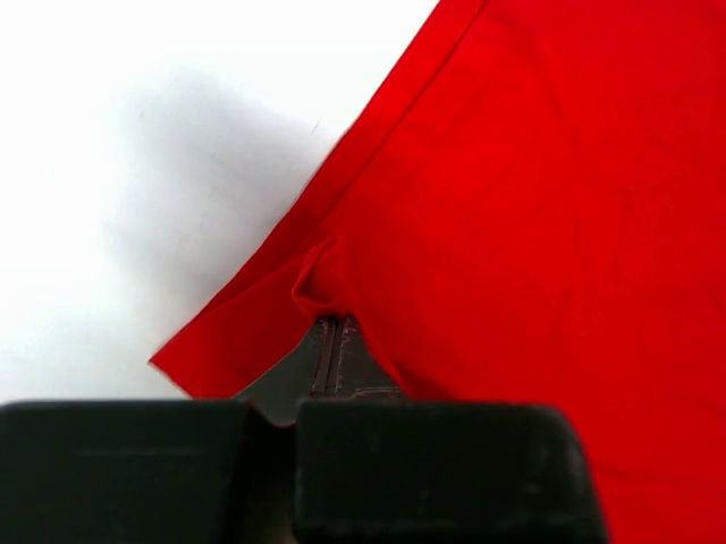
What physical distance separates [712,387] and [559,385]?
0.251 ft

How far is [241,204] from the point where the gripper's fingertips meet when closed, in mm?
73

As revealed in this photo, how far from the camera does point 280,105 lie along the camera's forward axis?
175 mm

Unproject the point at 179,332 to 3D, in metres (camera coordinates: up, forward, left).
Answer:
(-0.026, 0.204, 0.080)

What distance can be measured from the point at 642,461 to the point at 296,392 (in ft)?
0.739

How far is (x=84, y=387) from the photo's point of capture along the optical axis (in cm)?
21.3

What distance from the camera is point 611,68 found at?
17.0 centimetres

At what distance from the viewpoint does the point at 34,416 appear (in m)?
0.034

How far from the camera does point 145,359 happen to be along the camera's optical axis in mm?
210

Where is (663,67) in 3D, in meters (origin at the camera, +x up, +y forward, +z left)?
(0.081, 0.170, -0.119)

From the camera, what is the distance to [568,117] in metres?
0.177

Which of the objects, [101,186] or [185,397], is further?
[185,397]

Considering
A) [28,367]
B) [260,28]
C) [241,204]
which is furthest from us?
[28,367]

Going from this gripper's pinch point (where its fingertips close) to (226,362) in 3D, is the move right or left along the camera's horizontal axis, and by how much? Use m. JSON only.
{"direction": "left", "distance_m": 0.054}

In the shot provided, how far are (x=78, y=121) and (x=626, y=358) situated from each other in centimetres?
26.1

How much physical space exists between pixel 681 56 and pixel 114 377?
278mm

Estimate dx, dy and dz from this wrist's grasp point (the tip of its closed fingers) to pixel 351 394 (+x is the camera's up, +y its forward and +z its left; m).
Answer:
(-0.005, -0.067, -0.005)

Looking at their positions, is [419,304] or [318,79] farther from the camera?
[419,304]

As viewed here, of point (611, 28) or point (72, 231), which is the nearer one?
point (611, 28)

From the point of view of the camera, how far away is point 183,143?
0.178m

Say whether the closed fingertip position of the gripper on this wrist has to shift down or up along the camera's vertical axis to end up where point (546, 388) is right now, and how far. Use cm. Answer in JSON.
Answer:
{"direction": "down", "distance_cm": 3.7}

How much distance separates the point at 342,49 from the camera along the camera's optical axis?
16.9cm

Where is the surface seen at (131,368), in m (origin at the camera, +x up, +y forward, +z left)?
(-0.044, 0.211, 0.107)

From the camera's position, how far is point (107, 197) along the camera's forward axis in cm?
18.4

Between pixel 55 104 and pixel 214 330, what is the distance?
110mm

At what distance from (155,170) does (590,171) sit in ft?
0.589

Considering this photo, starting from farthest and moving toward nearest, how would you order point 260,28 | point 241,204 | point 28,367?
point 28,367 > point 241,204 > point 260,28
